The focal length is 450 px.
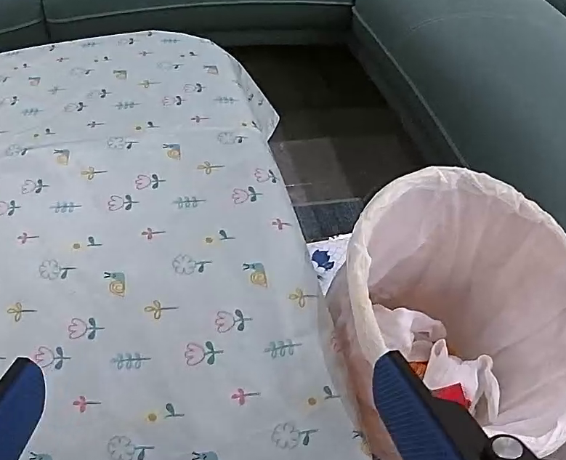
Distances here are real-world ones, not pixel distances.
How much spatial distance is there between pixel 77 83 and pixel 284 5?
24.72 inches

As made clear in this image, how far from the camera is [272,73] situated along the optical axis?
121.8 cm

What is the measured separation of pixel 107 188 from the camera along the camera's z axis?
13.21 inches

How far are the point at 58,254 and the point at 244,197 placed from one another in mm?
149

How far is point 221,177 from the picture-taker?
1.182 ft

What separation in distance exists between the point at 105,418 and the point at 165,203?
0.169 m

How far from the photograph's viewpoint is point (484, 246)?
42.3 cm

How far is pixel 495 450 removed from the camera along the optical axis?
0.075m

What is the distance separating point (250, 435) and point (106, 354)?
0.103 meters

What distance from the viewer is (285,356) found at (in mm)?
278

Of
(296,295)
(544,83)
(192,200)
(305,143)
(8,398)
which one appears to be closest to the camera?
(8,398)

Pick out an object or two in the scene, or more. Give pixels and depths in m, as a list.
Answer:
- white-lined bin (486, 260): 0.432 m

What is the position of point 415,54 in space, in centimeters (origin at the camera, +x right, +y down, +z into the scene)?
(25.3, -31.7, 75.8)

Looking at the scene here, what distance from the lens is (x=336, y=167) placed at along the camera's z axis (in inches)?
40.77

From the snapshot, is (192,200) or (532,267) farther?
(532,267)

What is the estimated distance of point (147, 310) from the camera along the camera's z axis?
0.281 metres

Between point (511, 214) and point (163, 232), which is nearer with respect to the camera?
point (163, 232)

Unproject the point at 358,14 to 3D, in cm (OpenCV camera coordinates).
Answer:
(18.3, -47.2, 90.7)
